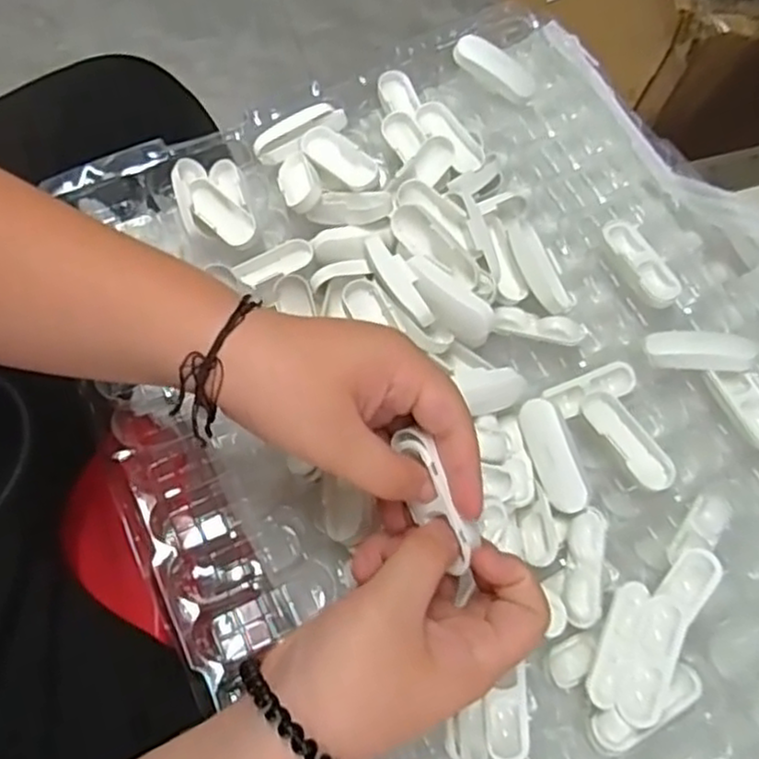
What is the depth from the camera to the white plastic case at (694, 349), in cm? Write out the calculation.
Edge pixels: (644, 347), (758, 354)
Physical size parallel to the image plane ≈ 6.9 cm
Apparent size = √((758 − 644)² + (354 − 347)²) = 114 px
Focal length ≈ 720 px
Distance from the camera = focal length × physical size ÷ apparent size = 720 × 6.9 ÷ 114 = 43.6 cm
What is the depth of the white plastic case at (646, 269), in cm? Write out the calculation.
Edge pixels: (606, 223), (672, 304)
Physical size parallel to the image plane ≈ 6.8 cm
Apparent size = √((672 − 606)² + (304 − 223)²) = 104 px
Distance from the camera = focal length × physical size ÷ apparent size = 720 × 6.8 ÷ 104 = 47.1 cm
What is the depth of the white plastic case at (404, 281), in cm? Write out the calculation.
Edge pixels: (367, 238), (432, 324)
Physical size parallel to the image plane ≈ 6.4 cm
Apparent size = √((432 − 367)² + (324 − 238)²) = 108 px
Distance from the camera = focal length × physical size ÷ apparent size = 720 × 6.4 ÷ 108 = 42.7 cm
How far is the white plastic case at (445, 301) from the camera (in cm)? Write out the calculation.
Edge pixels: (407, 261), (492, 326)
Physical size parallel to the image plane ≈ 6.3 cm
Apparent size = √((492 − 407)² + (326 − 261)²) = 107 px
Distance from the camera = focal length × physical size ÷ apparent size = 720 × 6.3 ÷ 107 = 42.4 cm
